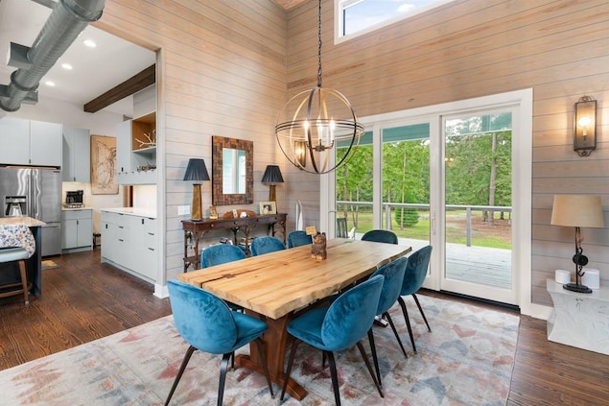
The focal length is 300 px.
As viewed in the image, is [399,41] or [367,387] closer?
[367,387]

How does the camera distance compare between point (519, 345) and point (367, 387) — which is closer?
point (367, 387)

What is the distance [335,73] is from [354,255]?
3.26 metres

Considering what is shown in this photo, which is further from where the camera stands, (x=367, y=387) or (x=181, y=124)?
(x=181, y=124)

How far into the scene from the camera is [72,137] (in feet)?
21.6

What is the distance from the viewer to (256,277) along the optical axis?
6.75 ft

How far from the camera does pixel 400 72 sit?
13.5 ft

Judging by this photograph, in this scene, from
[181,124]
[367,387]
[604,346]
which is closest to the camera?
[367,387]

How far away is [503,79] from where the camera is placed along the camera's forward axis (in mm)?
3392

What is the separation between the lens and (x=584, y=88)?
294 centimetres

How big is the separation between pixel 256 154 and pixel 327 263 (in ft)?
9.64

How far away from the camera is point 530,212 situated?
10.6ft

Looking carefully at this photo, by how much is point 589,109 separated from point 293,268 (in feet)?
10.3

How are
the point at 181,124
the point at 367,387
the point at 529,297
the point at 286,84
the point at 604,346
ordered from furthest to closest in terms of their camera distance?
the point at 286,84 > the point at 181,124 > the point at 529,297 > the point at 604,346 > the point at 367,387

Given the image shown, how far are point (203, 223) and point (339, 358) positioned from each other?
2285 millimetres

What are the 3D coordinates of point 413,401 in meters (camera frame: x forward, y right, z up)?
(1.92, 0.69, -1.26)

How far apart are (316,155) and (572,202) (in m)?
3.24

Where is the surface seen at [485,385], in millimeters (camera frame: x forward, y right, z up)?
(2088, 1249, -1255)

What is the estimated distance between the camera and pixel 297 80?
17.2 feet

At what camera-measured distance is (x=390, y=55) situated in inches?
165

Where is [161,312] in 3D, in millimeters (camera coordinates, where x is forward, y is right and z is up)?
(3329, -1565, -1198)

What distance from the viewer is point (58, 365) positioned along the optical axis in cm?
227

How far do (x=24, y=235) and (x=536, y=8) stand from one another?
5974mm
